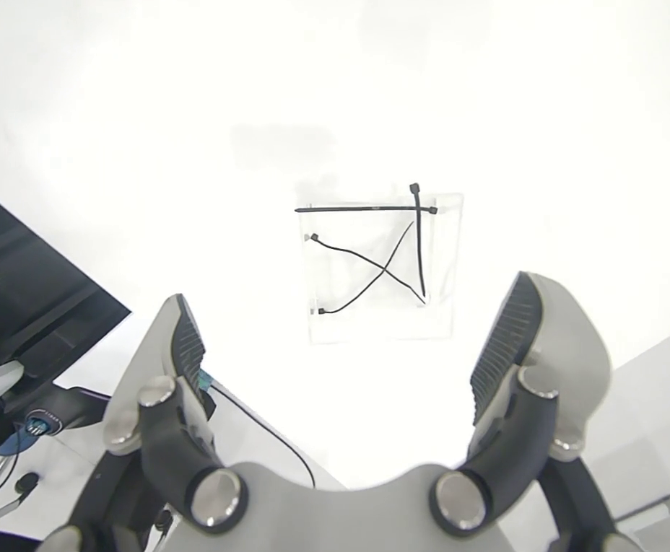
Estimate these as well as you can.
If I'm looking through this camera, how far away is the spot at (356, 168)?
~8 in
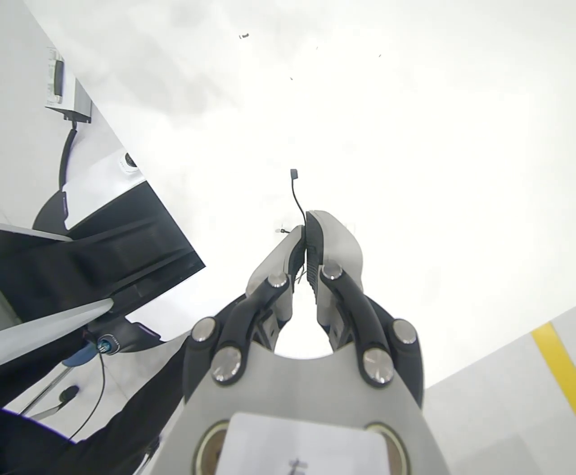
If I'm looking through this camera, how far away is the spot at (162, 20)?
~10 in
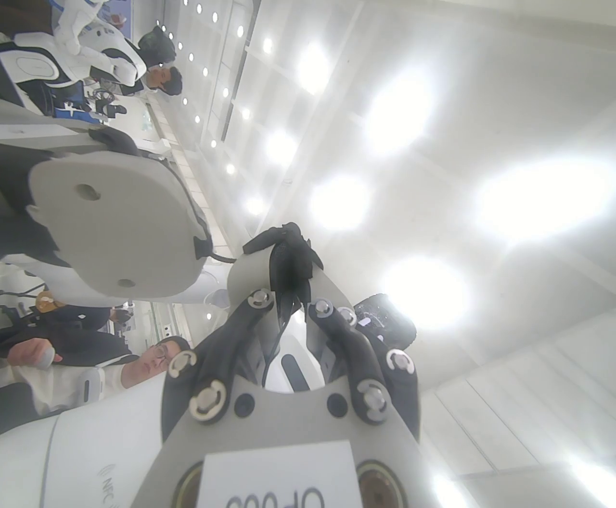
If I'm looking through this camera, how far away is the spot at (284, 107)?
~194 in
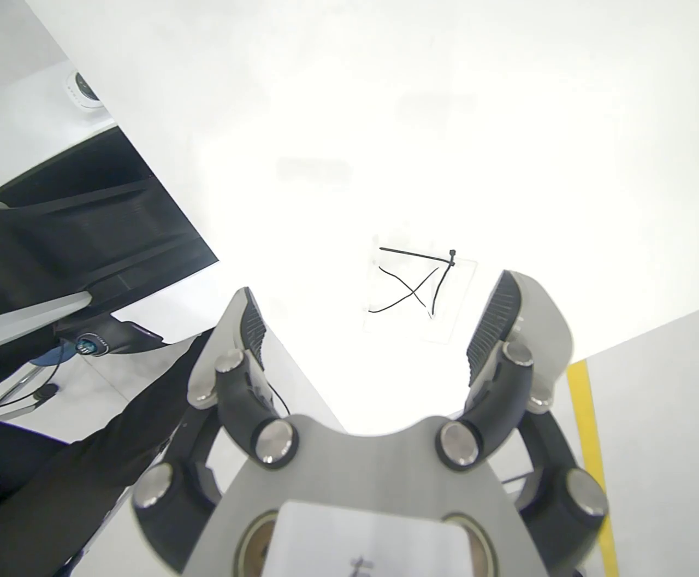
If I'm looking through this camera, how far away is the white tabletop at (383, 110)?
~8 in
